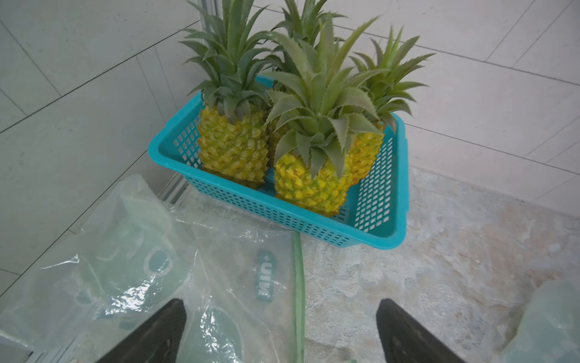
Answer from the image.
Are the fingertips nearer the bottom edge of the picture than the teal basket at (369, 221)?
Yes.
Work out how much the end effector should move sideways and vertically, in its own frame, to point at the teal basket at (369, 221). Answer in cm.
12.9 cm to the right and 8.5 cm down.
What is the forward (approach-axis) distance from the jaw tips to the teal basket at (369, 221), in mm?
183 mm.
